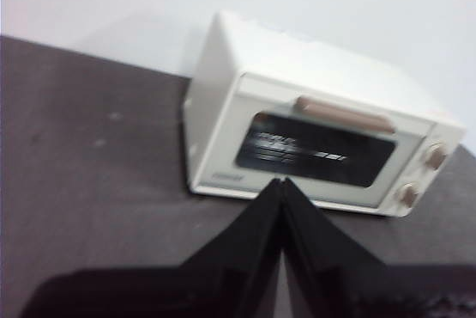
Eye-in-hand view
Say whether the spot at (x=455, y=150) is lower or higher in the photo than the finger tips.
higher
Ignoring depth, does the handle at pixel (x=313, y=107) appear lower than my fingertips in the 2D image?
no
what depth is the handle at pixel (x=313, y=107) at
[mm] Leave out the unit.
440
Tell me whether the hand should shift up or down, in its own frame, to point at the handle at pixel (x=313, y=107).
down
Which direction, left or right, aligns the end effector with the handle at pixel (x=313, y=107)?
right
